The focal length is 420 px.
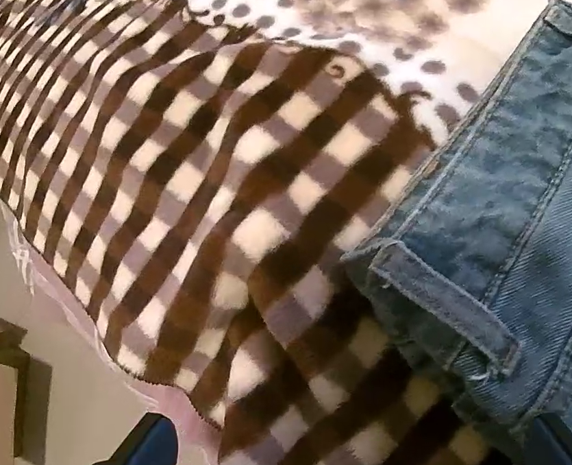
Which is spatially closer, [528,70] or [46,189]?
[528,70]

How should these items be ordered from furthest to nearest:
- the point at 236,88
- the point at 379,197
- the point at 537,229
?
the point at 236,88 > the point at 379,197 > the point at 537,229

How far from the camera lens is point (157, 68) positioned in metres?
0.22

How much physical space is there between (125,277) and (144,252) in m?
0.02

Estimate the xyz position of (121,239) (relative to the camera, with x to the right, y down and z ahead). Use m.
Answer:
(-0.084, 0.001, 0.201)

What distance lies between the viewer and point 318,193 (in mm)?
171

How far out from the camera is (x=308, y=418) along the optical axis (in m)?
0.15

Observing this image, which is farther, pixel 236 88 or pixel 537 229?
pixel 236 88

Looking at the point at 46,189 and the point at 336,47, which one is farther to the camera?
the point at 46,189

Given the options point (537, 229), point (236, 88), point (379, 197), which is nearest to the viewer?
point (537, 229)

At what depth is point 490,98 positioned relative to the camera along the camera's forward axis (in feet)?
0.48

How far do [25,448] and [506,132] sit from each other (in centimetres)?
104.5

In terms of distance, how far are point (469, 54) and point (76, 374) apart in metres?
0.84

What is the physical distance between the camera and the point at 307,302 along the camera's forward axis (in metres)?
0.16

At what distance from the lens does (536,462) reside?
8.2 cm

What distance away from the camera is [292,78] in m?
0.19

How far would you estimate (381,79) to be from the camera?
0.613 ft

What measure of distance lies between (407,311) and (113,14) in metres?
0.28

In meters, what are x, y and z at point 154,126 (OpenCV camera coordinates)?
(-0.070, -0.056, 0.207)

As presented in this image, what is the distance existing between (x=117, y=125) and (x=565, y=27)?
0.23 meters

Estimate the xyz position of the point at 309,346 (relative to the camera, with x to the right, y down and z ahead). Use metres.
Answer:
(0.009, 0.044, 0.157)

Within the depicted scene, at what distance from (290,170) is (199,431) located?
0.13 meters

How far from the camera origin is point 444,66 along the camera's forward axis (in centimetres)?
18.4
